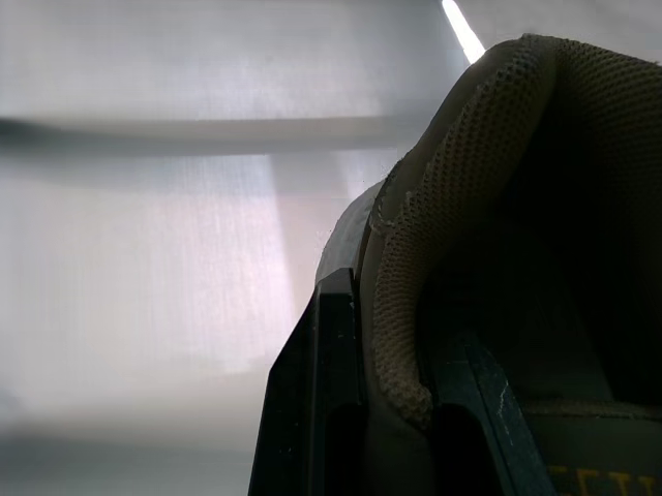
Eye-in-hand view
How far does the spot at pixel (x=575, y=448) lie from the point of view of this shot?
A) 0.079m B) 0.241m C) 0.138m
A)
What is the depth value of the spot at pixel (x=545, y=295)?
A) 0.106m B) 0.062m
A)
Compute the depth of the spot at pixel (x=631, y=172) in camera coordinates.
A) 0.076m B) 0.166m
A)
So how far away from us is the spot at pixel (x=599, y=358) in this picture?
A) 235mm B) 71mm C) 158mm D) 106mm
D)
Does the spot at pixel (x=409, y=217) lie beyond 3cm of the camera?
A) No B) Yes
B)
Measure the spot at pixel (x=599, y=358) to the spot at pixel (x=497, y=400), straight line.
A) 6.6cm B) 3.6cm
A)
